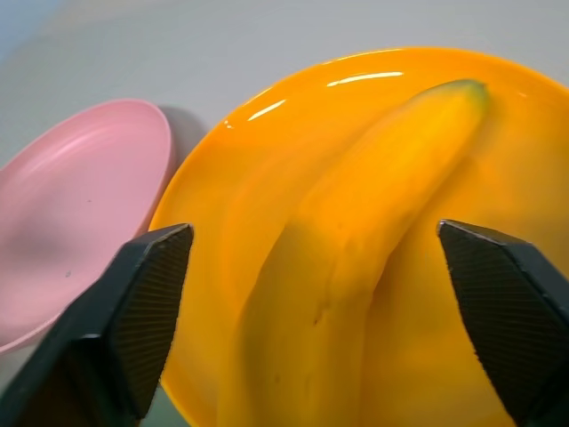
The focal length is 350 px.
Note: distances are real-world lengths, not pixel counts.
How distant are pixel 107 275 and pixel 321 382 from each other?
6.1 centimetres

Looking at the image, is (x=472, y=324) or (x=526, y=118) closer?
(x=472, y=324)

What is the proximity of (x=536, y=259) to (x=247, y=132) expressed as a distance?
6.76 inches

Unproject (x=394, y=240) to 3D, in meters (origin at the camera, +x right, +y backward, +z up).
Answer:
(0.041, -0.125, -0.010)

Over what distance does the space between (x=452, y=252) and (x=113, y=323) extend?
83 mm

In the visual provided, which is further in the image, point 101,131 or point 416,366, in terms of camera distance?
point 101,131

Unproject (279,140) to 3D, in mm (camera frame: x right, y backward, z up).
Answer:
(0, -207, 42)

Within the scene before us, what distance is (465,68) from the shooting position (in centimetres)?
16.9

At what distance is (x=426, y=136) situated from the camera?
0.452 feet

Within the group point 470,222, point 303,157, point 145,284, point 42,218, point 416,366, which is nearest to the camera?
point 145,284

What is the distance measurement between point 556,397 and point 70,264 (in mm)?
239

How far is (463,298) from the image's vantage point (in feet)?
0.290

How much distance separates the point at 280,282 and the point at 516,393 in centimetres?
6.6

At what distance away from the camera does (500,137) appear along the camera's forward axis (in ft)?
0.491

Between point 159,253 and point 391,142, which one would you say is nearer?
point 159,253

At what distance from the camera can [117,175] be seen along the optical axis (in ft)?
0.829

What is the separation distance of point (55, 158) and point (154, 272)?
284 millimetres

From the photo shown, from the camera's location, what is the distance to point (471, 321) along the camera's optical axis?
85 mm

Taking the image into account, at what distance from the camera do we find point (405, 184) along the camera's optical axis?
0.128 m

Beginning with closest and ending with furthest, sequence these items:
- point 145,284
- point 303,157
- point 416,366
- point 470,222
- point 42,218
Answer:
point 145,284 → point 416,366 → point 470,222 → point 303,157 → point 42,218

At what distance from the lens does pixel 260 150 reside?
20.8cm

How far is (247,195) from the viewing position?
0.194 m

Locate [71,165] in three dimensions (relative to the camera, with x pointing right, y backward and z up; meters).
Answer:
(-0.173, -0.289, 0.040)
